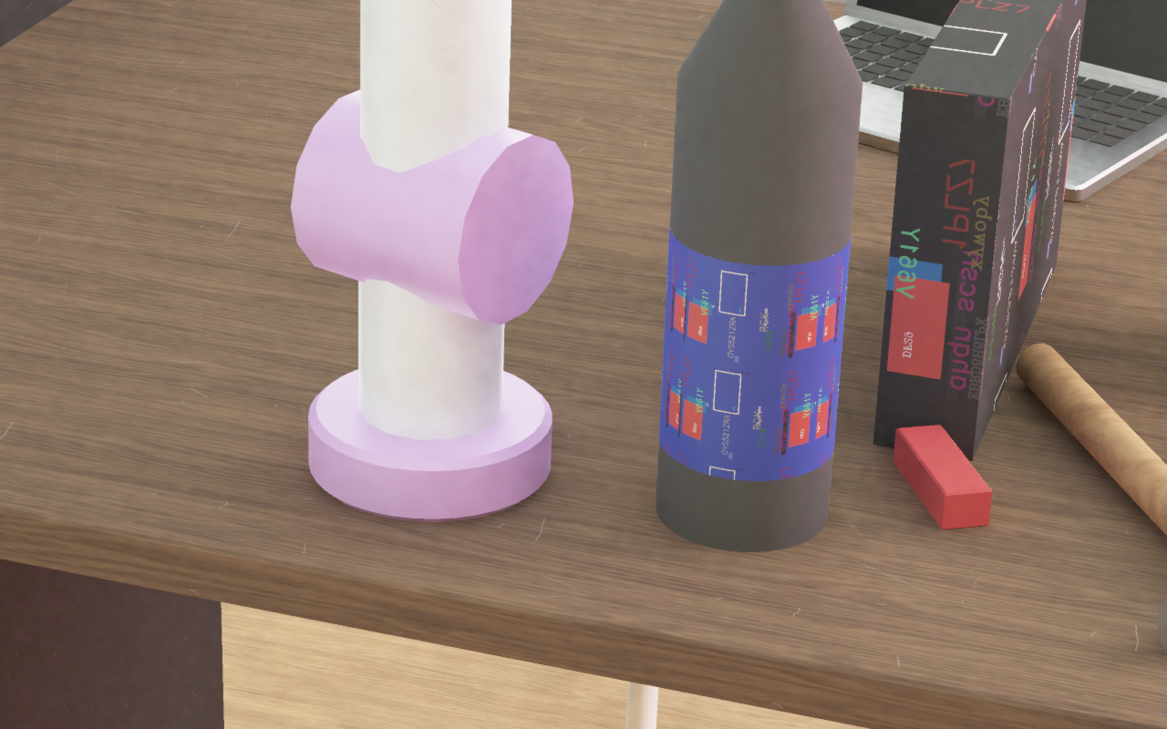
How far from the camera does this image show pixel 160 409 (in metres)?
1.540

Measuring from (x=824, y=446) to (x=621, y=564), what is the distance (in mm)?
117

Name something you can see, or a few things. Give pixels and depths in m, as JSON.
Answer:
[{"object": "box", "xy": [975, 210], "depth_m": 1.458}]

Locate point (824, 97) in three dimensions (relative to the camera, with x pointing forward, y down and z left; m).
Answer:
(1.326, -0.124, -0.112)

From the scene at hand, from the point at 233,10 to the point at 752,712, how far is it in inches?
43.61

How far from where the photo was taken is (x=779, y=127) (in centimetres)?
132.3

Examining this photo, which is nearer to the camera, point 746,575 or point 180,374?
point 746,575

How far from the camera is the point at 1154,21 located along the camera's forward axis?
2.010 meters

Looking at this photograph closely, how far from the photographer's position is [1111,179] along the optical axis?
1.881 m

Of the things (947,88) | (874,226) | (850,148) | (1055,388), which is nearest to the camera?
(850,148)

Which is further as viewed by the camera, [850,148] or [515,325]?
[515,325]

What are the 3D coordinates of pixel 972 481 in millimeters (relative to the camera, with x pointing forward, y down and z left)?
(1450, 59, -197)

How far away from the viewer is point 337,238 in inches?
55.41

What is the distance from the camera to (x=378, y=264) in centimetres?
140.0

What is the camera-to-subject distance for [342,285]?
1695 mm

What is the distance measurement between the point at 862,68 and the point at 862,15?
0.112 m

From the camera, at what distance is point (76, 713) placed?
236.5 cm

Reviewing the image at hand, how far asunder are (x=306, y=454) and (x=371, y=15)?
0.842 feet
